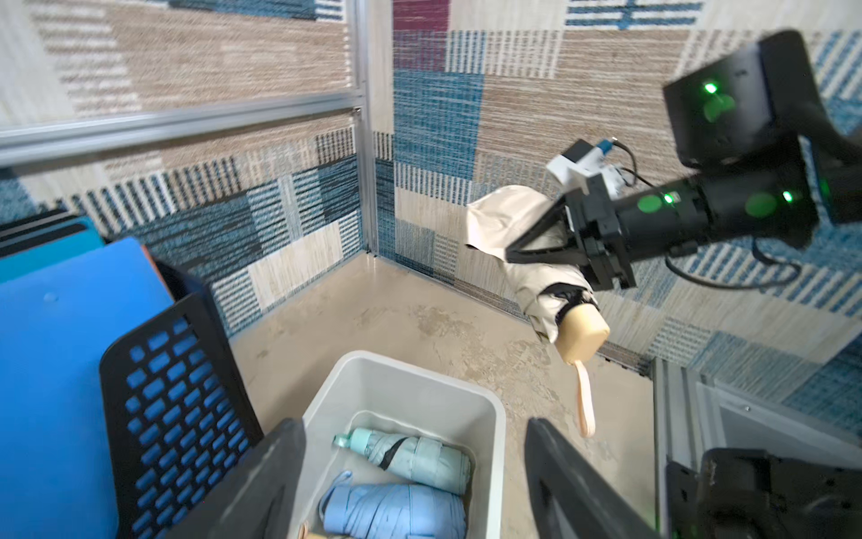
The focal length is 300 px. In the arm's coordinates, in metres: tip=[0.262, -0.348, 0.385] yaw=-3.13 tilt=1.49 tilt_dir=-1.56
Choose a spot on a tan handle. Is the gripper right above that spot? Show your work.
Tan handle: pixel (582, 337)
Going straight down, the gripper lands: below the picture
Gap right in the picture ≈ 0.129 m
Gap up in the picture ≈ 0.118 m
Picture right, in the arm's axes = (cos(yaw), sin(yaw)) = (cos(-3.13), sin(-3.13)) = (-1.000, -0.012)
Picture up, in the arm's axes = (-sin(yaw), cos(yaw)) = (0.012, -1.000)
Move = gap right × picture right + gap up × picture up = 0.129 × (-1.000, -0.012) + 0.118 × (0.012, -1.000) = (-0.128, -0.120) m
Target = tip + move = (0.262, -0.348) + (-0.128, -0.120) = (0.134, -0.468) m
Length of the move = √((-0.128)² + (-0.120)²) = 0.175 m
Lined up (within 0.02 m)? 0.175 ≥ 0.02, so no
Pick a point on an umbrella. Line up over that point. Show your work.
Umbrella: pixel (532, 289)
Going straight down, the gripper lands: below the picture
Gap right in the picture ≈ 0.103 m
Gap up in the picture ≈ 0.164 m
Picture right, in the arm's axes = (cos(yaw), sin(yaw)) = (cos(-3.13), sin(-3.13)) = (-1.000, -0.012)
Picture up, in the arm's axes = (-sin(yaw), cos(yaw)) = (0.012, -1.000)
Move = gap right × picture right + gap up × picture up = 0.103 × (-1.000, -0.012) + 0.164 × (0.012, -1.000) = (-0.101, -0.165) m
Target = tip + move = (0.262, -0.348) + (-0.101, -0.165) = (0.161, -0.513) m
Length of the move = √((-0.101)² + (-0.165)²) = 0.193 m
Lined up before the move (within 0.02 m)? 0.193 ≥ 0.02, so no
